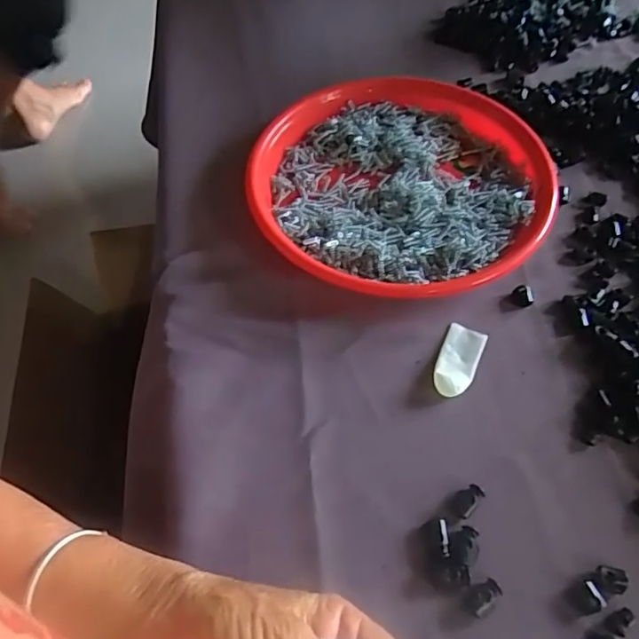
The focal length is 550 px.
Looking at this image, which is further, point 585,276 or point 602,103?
point 602,103

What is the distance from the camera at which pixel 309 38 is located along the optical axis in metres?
0.641

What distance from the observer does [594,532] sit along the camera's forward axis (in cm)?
31.8

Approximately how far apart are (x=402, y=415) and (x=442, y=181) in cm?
20.4

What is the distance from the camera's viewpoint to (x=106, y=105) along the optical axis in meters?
1.590

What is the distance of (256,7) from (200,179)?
0.899 ft

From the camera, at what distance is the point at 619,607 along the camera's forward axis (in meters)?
0.294

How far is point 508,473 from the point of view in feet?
1.102

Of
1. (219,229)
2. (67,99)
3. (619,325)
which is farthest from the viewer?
(67,99)

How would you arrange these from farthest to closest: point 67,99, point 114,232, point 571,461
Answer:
point 67,99 > point 114,232 > point 571,461

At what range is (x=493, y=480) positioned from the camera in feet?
1.090

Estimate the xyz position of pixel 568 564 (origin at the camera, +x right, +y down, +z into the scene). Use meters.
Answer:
(0.139, 0.137, 0.309)

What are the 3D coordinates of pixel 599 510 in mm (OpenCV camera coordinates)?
(164, 112, 324)

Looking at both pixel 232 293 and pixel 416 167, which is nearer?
pixel 232 293

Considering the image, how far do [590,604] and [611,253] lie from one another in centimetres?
24.6

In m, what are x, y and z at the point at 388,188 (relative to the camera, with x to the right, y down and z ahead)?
(0.056, -0.106, 0.447)

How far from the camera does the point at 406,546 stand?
1.037 feet

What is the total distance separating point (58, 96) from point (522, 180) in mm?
1155

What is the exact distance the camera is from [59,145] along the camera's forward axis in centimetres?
123.8

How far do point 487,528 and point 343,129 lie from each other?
340 millimetres

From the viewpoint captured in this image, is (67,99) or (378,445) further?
(67,99)

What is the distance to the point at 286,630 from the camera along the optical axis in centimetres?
23.9

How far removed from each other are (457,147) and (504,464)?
0.899 feet
